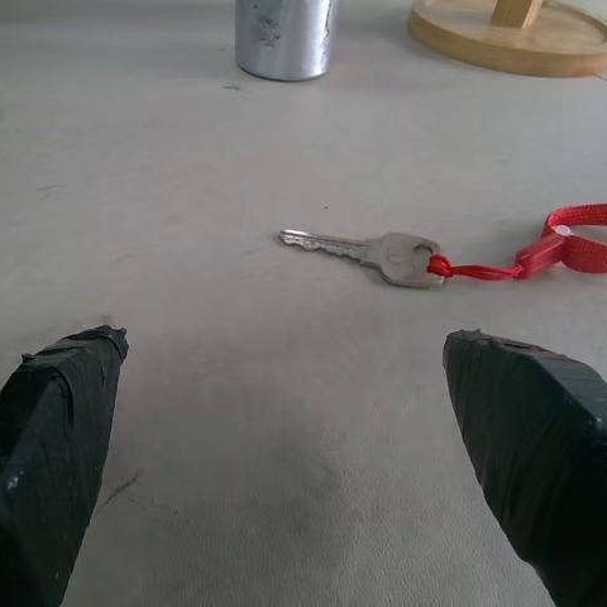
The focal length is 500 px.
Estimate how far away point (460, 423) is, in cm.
9.7
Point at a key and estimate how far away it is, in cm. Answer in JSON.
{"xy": [372, 251], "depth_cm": 16.3}
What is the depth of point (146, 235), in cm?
16.7
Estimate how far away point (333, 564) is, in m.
0.096
